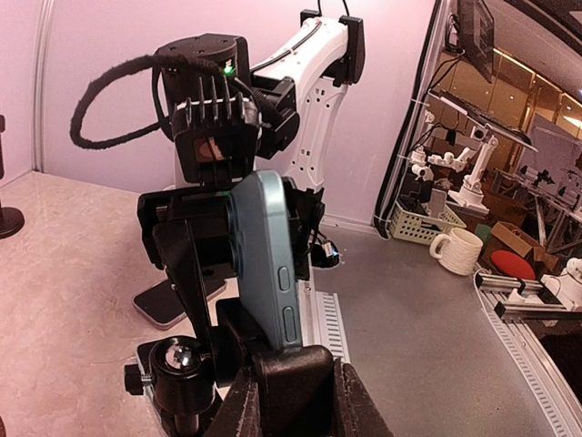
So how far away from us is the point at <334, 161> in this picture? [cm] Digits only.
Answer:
79.8
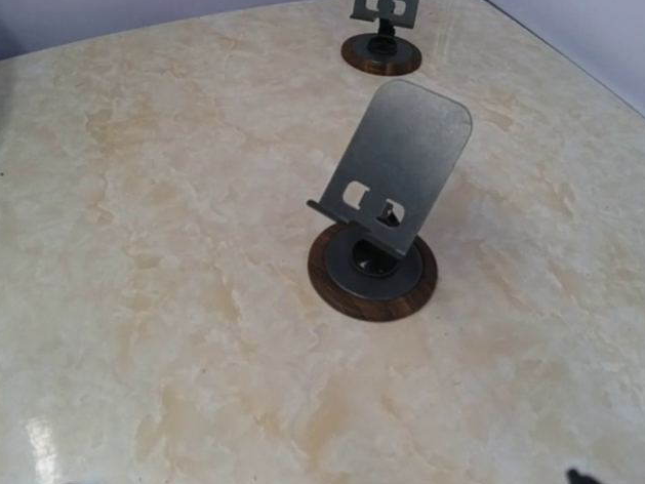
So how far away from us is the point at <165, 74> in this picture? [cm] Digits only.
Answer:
54.2
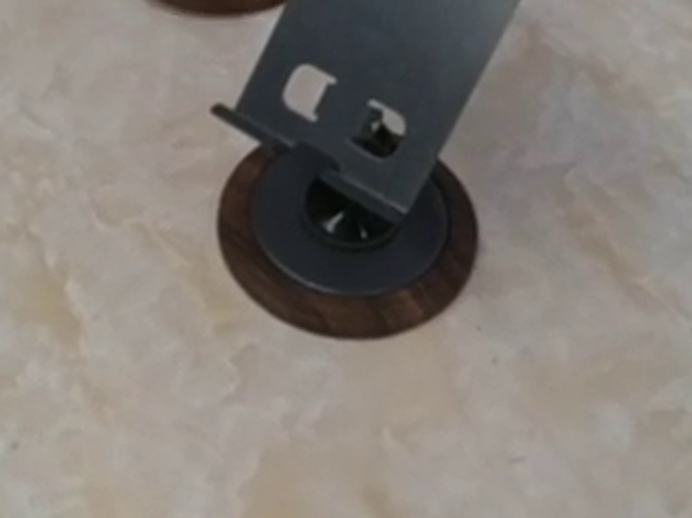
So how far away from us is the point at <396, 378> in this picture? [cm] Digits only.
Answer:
37.4
